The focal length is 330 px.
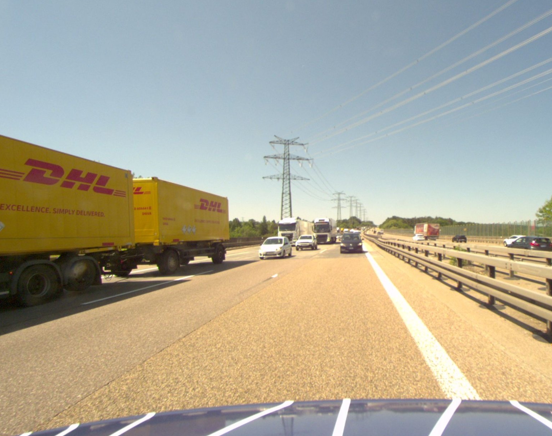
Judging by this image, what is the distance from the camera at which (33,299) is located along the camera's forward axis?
9.57 metres

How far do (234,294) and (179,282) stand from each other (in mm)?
4168

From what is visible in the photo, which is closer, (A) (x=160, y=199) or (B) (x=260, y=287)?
(B) (x=260, y=287)

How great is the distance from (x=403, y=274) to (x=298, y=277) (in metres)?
4.12

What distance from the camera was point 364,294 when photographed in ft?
27.6

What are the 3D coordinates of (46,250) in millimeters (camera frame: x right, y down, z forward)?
(-5548, 866, 9667)

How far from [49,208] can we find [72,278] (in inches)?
79.3

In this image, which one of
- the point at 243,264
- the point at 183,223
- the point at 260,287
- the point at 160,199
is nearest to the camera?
the point at 260,287

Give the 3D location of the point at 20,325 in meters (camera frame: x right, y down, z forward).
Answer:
(-5.04, 2.24, 7.88)

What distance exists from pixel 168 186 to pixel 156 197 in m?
1.00

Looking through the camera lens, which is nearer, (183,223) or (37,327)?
(37,327)

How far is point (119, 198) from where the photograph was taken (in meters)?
12.3

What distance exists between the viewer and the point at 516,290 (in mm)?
7640

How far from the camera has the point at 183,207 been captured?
1631cm

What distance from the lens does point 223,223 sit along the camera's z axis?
2054cm

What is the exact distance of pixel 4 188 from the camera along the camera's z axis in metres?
8.82

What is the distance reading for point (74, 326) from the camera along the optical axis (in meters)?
7.32

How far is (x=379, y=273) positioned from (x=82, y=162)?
1043 centimetres

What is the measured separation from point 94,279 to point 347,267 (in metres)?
9.89

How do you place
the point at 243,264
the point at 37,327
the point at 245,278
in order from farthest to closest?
the point at 243,264 → the point at 245,278 → the point at 37,327

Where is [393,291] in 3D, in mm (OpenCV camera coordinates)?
(3311, 2054, 8494)

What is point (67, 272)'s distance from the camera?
1020 cm

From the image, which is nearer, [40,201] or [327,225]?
[40,201]
